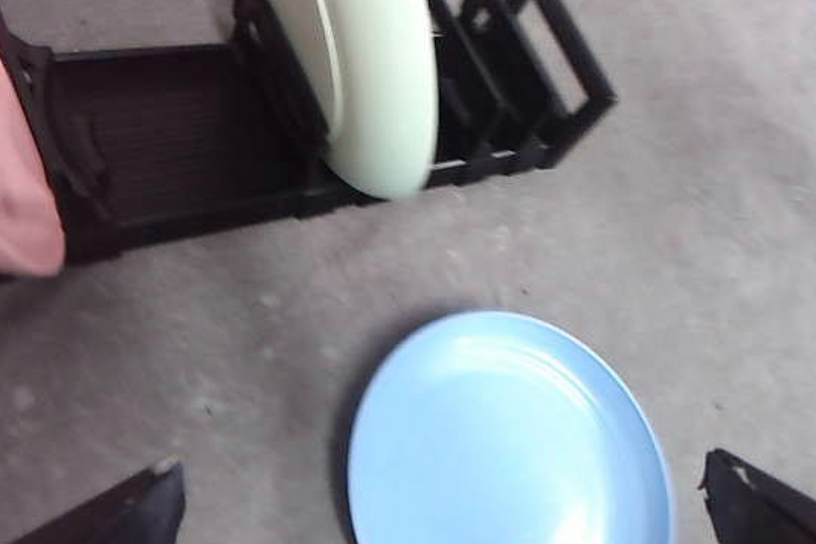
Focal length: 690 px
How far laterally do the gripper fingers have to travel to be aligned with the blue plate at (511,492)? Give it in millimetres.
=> 36 mm to the right
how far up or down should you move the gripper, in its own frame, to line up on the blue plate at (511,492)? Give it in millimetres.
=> 164 mm down
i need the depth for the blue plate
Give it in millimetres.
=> around 391 mm
